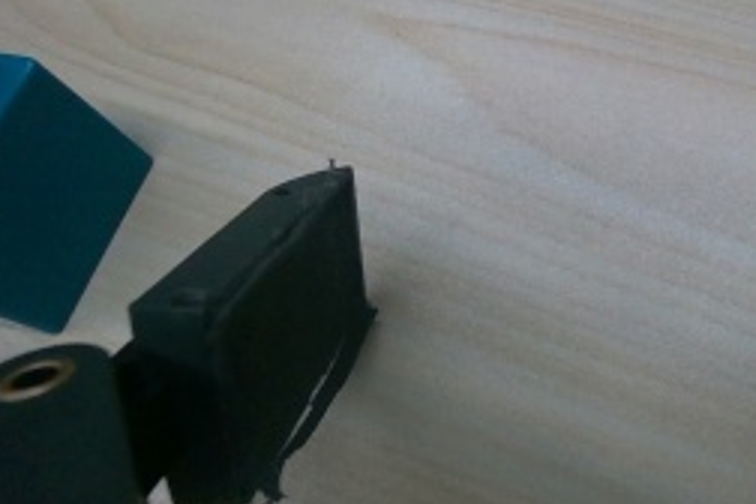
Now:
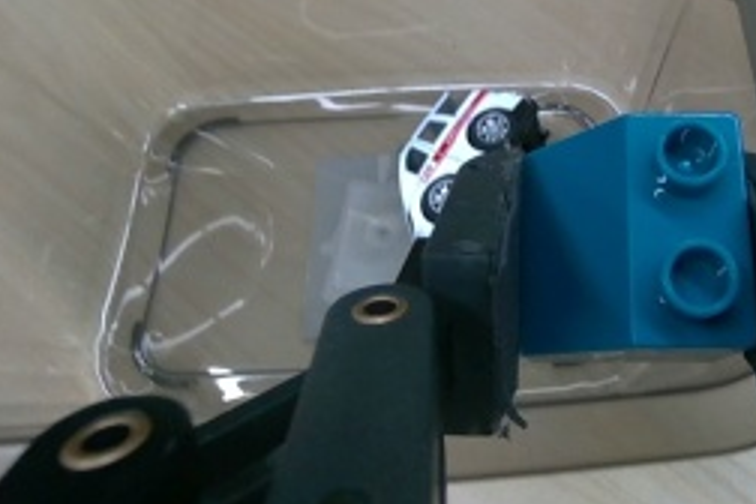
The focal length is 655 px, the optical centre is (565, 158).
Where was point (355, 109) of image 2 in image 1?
out of view
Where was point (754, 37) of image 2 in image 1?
out of view
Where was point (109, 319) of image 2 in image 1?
out of view
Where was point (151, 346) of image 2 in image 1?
out of view
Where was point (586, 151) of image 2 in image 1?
moved
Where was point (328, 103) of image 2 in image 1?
out of view
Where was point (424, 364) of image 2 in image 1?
on the gripper
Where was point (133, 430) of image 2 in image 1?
on the gripper
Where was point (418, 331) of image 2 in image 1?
on the gripper
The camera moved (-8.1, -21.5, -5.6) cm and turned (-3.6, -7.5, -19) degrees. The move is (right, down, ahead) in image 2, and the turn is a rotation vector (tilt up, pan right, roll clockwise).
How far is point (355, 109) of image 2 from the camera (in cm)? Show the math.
Same point in image 1: out of view, so can't triangulate
Estimated depth ≈ 26.8 cm
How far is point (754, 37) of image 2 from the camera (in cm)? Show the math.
Same point in image 1: out of view, so can't triangulate
Estimated depth ≈ 14.8 cm
